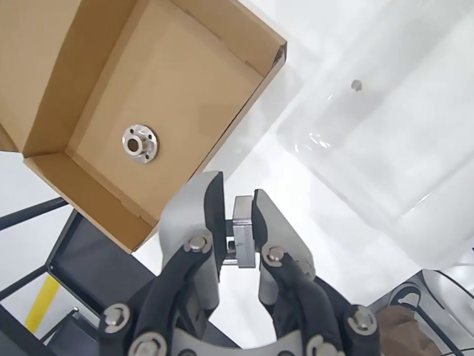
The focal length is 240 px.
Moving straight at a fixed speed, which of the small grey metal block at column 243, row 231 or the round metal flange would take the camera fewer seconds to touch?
the small grey metal block

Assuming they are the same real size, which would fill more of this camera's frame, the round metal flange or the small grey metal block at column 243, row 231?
the small grey metal block

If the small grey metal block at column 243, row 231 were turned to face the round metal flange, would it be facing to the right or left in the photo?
left

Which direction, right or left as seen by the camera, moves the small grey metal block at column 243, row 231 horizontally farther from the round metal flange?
right

